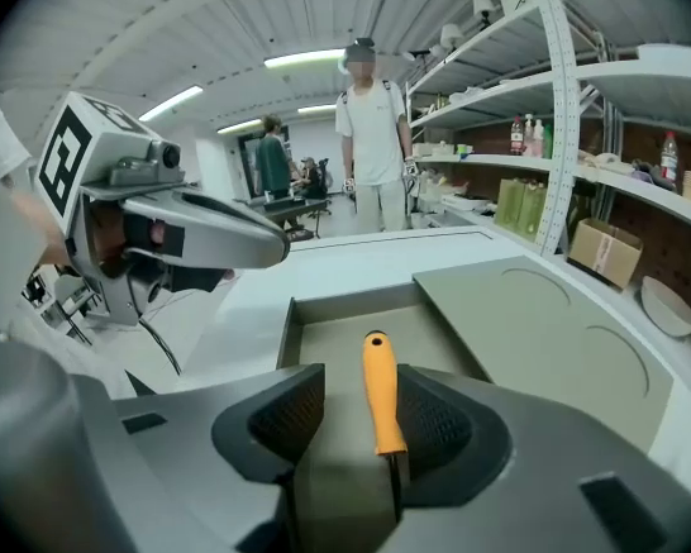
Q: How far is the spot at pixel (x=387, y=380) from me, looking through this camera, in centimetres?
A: It's about 12.5 centimetres away.
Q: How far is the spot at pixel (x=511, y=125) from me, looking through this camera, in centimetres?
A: It's about 104.8 centimetres away.
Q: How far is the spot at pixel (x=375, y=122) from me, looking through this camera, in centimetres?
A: It's about 97.7 centimetres away.
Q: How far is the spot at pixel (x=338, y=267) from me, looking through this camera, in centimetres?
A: It's about 33.2 centimetres away.
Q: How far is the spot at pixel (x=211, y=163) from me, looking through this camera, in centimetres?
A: It's about 395.7 centimetres away.
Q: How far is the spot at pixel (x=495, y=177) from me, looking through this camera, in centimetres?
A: It's about 143.5 centimetres away.
